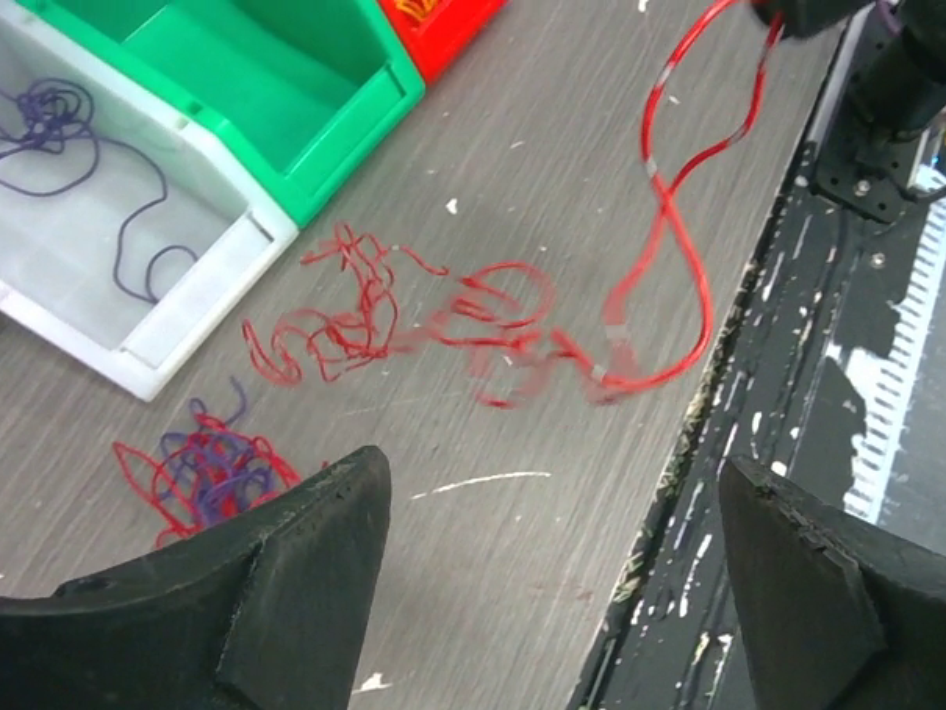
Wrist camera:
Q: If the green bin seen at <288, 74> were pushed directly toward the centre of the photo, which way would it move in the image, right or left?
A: Right.
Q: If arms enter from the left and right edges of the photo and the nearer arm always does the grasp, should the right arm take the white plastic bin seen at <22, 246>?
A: No.
